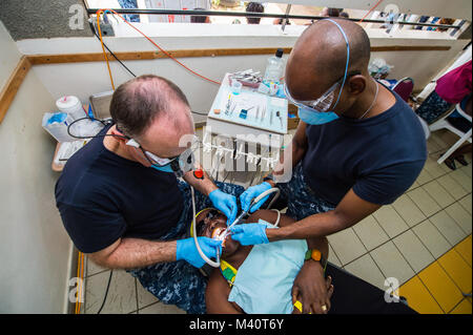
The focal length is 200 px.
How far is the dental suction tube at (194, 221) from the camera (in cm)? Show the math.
Edges: (190, 192), (220, 263)
Physical span: about 37.0 cm
Span in pixels = sqrt((220 - 190)^2 + (263 - 192)^2) = 77 px
Depth = focal length * physical span / span in pixels = 200 * 37.0 / 77 = 96.1 cm
